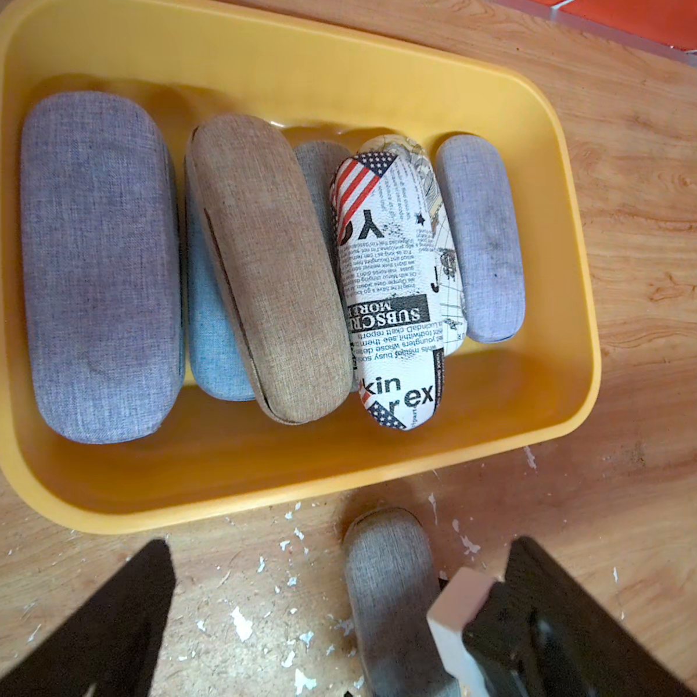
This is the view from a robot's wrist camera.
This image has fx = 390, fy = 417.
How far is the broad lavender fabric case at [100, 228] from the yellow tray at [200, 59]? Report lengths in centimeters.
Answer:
Just about 11.9 centimeters.
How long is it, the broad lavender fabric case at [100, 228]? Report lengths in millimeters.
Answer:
I make the broad lavender fabric case at [100, 228] about 158 millimeters.
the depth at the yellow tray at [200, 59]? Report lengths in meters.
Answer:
Maybe 0.230 meters.
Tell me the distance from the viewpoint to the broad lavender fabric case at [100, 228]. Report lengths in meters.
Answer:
It's roughly 0.184 meters from the lens.
